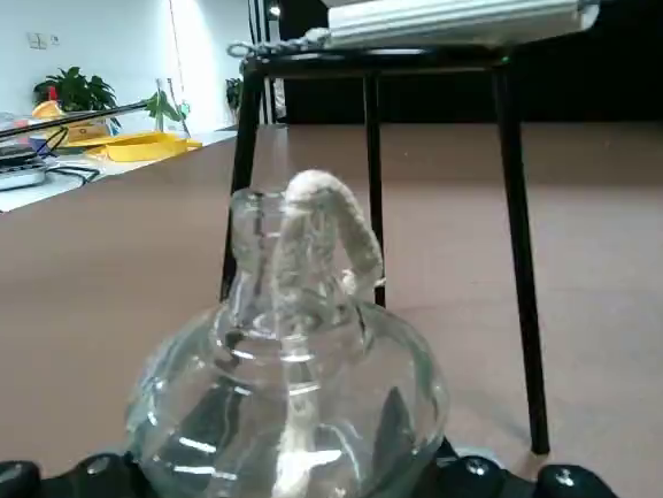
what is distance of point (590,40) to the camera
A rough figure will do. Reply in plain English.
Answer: Maybe 111 cm.
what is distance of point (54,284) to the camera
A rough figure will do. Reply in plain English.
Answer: Maybe 30 cm.
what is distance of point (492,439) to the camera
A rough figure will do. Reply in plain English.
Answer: Maybe 16 cm.
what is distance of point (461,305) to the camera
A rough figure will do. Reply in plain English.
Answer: Maybe 25 cm.
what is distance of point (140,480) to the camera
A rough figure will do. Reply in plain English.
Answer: Maybe 11 cm.
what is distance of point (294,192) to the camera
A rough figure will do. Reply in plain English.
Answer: Maybe 10 cm.
